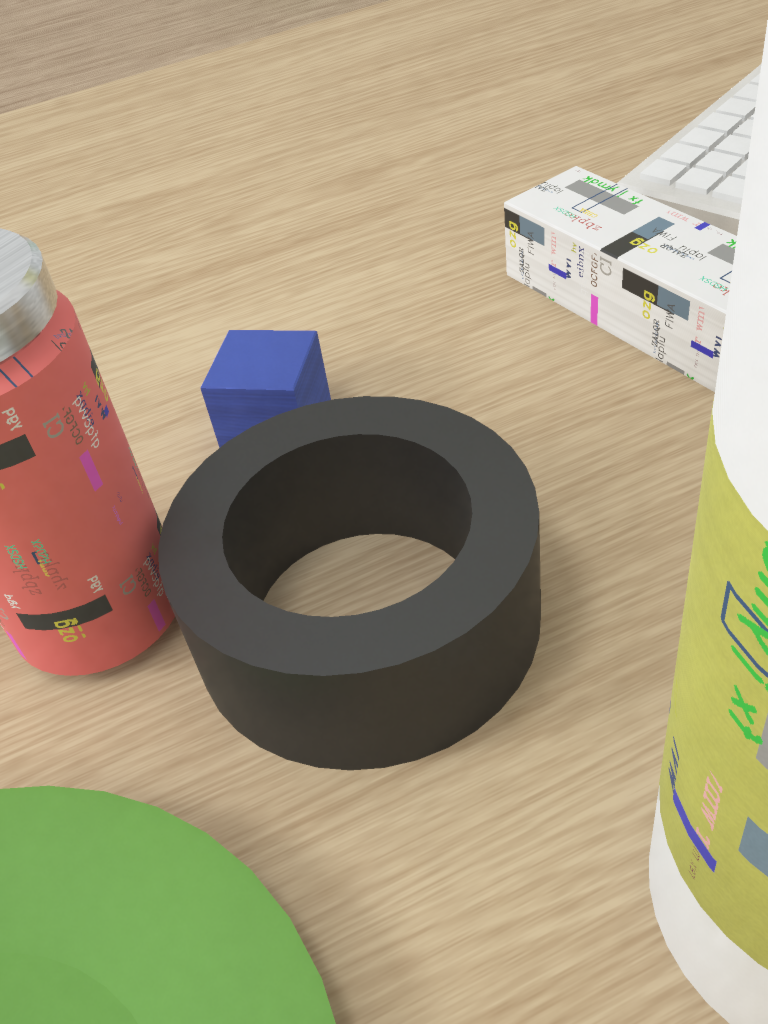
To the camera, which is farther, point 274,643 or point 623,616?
point 623,616

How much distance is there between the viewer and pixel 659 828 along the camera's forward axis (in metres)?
0.237

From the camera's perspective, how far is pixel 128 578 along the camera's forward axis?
0.310 m

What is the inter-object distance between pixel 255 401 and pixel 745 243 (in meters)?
0.266

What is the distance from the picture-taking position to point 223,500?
314mm

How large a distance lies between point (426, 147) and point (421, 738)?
393mm

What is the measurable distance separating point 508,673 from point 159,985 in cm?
12.6

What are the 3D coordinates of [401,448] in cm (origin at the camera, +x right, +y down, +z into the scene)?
(0.6, -2.1, 32.8)

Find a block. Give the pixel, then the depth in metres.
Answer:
(262,378), 0.375 metres

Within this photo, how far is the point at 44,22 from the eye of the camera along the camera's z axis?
2.802 meters

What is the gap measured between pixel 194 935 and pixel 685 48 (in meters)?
0.589

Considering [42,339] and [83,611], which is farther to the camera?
[83,611]

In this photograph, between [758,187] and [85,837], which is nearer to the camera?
[758,187]

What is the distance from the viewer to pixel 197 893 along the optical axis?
262 millimetres

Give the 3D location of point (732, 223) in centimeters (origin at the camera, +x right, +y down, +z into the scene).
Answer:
(16.0, -13.2, 46.0)

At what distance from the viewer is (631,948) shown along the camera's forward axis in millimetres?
251

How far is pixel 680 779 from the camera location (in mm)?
206

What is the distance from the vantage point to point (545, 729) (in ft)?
0.977
